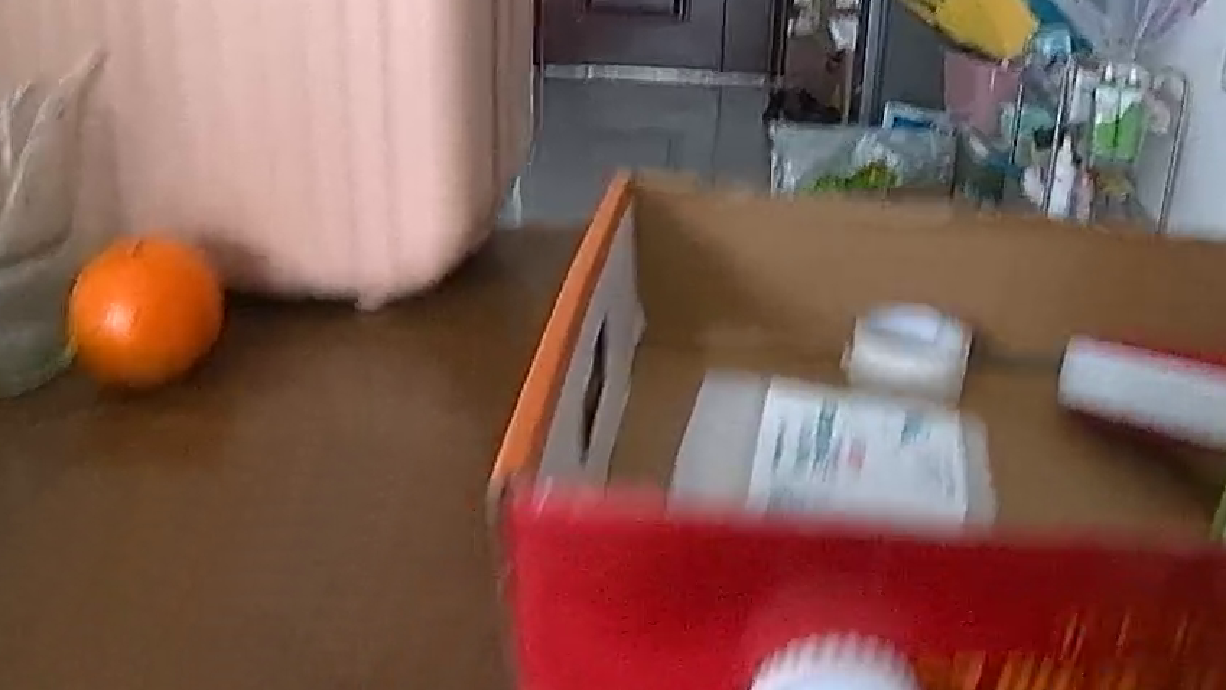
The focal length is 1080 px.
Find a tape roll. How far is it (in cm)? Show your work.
Pixel: (903, 351)
Edges: (852, 342), (967, 359)
Size in the image = sqrt((967 - 852)^2 + (359 - 342)^2) = 116 px
True size: about 4.4 cm
Distance from the camera = focal length * true size / size in the image = 1080 * 4.4 / 116 = 41.0 cm
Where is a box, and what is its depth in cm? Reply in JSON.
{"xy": [1095, 599], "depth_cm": 22.0}
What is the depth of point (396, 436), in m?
0.373
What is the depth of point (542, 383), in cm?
25.3
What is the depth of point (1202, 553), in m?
0.212
